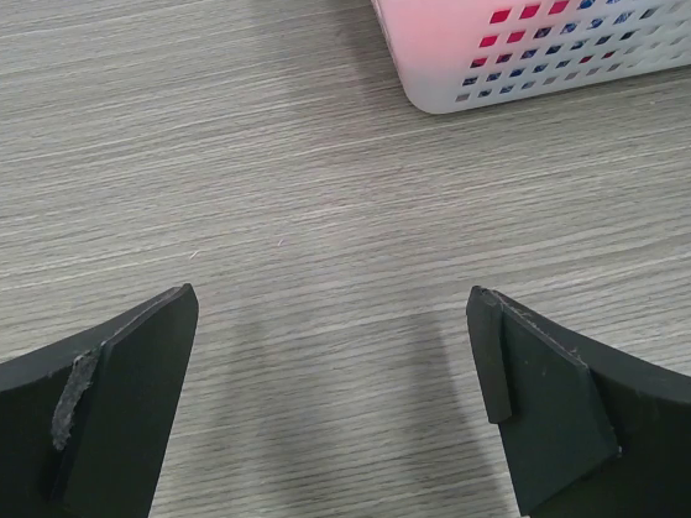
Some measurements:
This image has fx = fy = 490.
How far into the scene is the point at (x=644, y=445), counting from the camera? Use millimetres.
roughly 67 millimetres
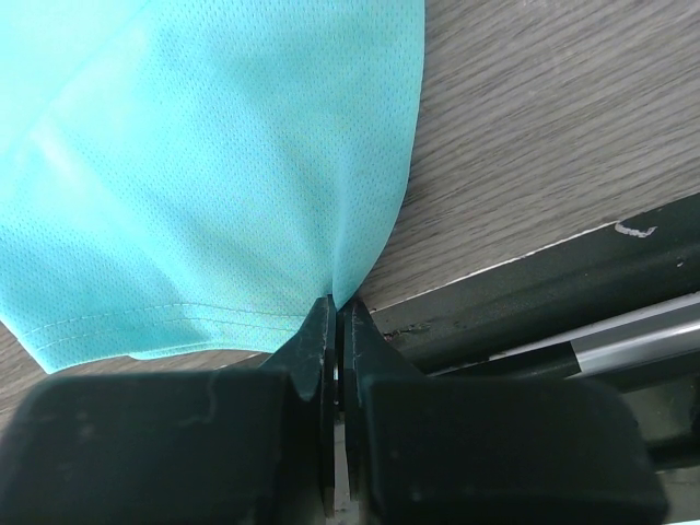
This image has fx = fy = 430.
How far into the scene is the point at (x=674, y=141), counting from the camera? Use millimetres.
roughly 112 millimetres
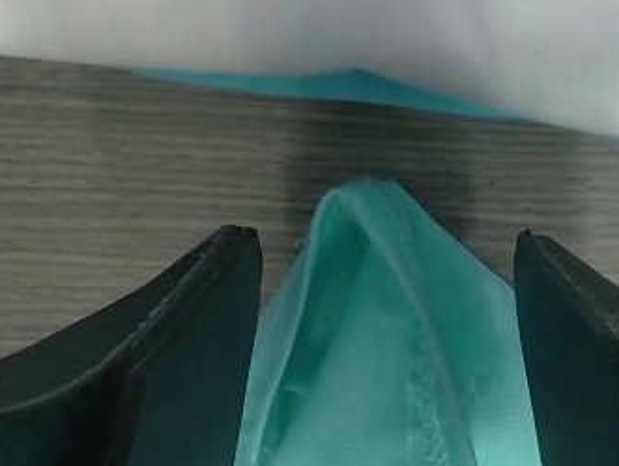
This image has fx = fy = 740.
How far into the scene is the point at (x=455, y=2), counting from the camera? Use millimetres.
roughly 120 millimetres
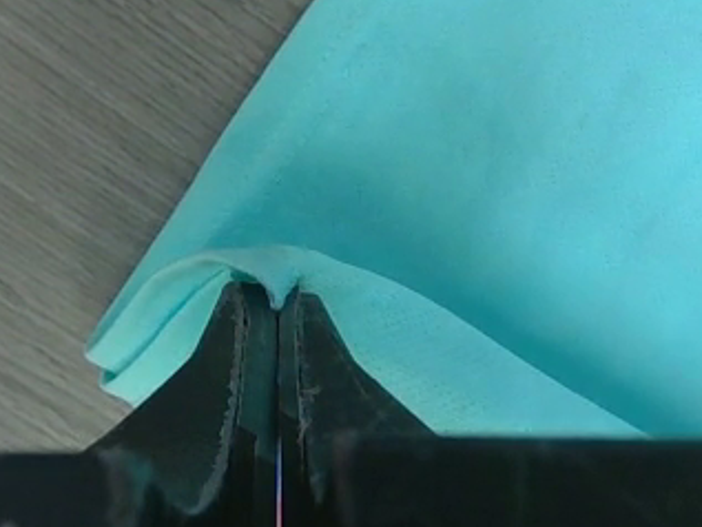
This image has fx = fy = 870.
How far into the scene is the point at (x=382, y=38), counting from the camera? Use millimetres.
roughly 202 millimetres
